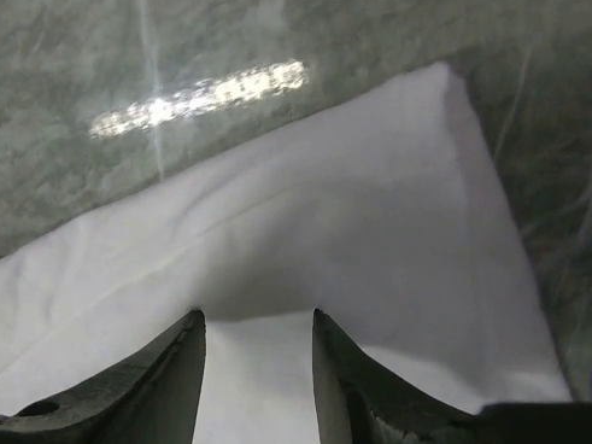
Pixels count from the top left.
Prompt: how far ahead along the gripper direction is the white cloth at (364, 211)
Response: 1.6 centimetres along the approach axis.

Prompt: Check whether the white cloth at (364, 211) lies right of the TCP. Write 1 for yes and 0 for no.
Response: 1

